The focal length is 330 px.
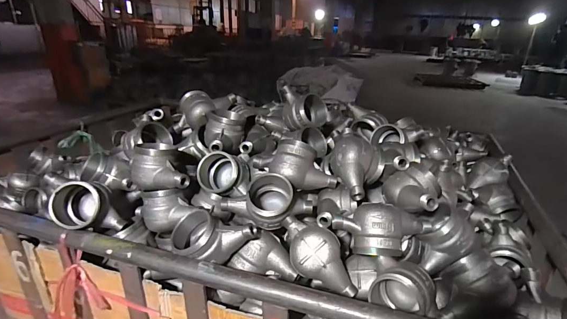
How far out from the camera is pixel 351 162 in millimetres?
591

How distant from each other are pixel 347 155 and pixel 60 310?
0.59 meters

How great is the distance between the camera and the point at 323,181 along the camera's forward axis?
2.021 feet

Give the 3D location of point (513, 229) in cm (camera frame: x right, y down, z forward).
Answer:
(49.6, 15.1, 68.9)

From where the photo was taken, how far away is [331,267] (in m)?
0.51

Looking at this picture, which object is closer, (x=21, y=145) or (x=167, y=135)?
(x=167, y=135)

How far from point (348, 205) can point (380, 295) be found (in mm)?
161

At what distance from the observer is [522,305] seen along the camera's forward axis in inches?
18.67

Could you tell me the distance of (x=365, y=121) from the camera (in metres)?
0.83

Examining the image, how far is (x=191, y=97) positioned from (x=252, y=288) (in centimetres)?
49.3

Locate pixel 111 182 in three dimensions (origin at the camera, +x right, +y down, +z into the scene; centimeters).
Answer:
(-34.5, 4.7, 69.4)

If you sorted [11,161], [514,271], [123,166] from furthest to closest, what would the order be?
1. [11,161]
2. [123,166]
3. [514,271]

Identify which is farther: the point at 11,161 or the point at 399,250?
the point at 11,161

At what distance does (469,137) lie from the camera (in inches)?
39.73

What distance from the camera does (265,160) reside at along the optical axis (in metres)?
0.63

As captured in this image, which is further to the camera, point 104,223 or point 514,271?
point 104,223

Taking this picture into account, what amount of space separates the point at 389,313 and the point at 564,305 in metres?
0.26

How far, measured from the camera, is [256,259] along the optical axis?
1.843ft

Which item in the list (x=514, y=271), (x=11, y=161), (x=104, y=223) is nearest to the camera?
(x=514, y=271)

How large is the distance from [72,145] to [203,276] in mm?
929

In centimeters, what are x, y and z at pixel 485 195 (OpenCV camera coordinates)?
(46.0, 8.2, 73.3)

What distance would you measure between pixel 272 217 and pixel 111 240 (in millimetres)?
266

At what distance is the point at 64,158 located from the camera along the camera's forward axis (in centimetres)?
97.8
